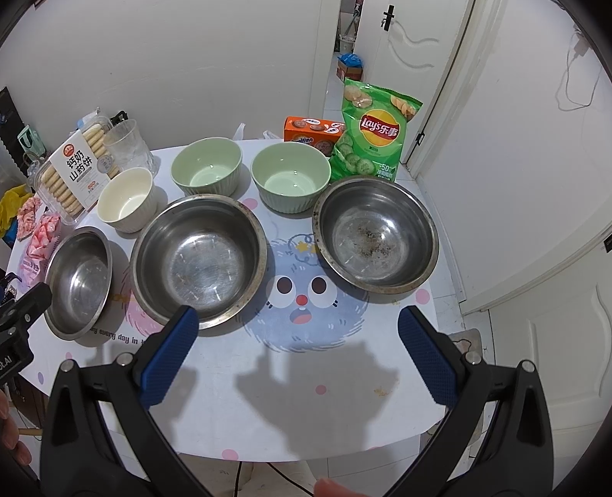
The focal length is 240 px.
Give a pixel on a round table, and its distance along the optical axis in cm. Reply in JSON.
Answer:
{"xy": [306, 402], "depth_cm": 23.4}

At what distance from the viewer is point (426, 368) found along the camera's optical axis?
78 millimetres

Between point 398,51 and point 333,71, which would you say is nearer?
point 398,51

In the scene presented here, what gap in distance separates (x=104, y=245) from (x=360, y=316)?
36.1cm

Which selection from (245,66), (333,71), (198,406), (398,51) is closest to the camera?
(198,406)

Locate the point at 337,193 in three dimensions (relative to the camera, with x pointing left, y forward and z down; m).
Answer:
(-0.044, 0.321, -0.076)

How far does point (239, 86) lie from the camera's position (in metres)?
0.765

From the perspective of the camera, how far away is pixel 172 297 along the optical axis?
0.881 ft

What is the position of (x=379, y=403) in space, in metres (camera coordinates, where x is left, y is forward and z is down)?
(-0.092, 0.237, 0.192)

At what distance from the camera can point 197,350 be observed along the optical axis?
247 mm

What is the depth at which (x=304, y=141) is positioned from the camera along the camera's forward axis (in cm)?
38.3

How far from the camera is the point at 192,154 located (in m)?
0.337

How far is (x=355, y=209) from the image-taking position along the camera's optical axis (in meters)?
0.346

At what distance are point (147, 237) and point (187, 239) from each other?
0.199ft

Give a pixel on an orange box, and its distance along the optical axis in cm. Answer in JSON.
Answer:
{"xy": [313, 131], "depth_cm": 36.4}

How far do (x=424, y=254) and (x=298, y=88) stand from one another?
2.825ft

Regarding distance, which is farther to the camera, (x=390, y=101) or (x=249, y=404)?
(x=390, y=101)

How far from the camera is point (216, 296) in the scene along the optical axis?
0.282 metres

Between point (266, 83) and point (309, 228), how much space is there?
2.550 feet
